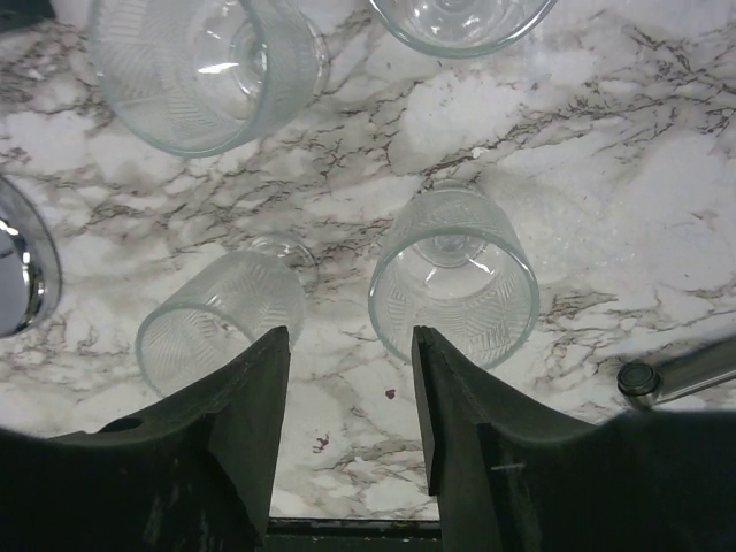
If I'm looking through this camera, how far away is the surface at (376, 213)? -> 288 millimeters
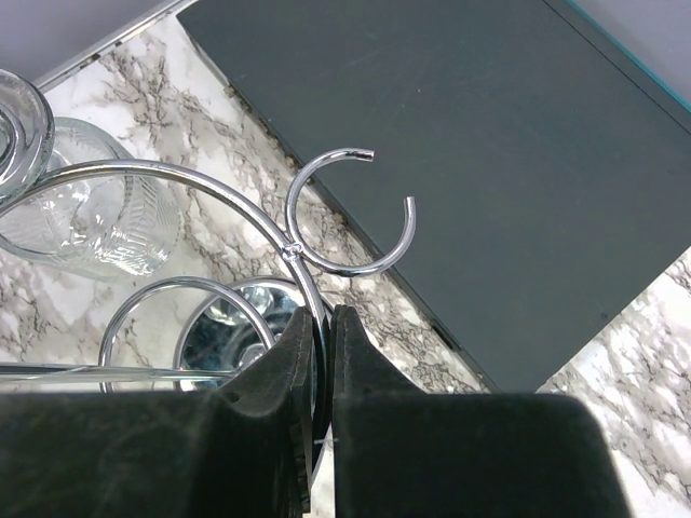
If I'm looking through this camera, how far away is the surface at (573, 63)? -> 368 millimeters
